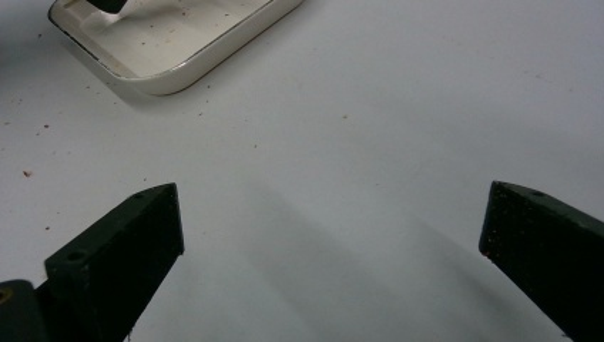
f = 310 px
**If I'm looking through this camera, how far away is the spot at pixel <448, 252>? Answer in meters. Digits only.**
0.111

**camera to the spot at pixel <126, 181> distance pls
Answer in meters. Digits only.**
0.149

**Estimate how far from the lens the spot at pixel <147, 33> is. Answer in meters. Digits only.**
0.211

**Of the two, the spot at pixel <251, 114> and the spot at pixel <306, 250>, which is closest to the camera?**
spot at pixel <306, 250>

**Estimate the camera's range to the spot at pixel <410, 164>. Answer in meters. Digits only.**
0.132

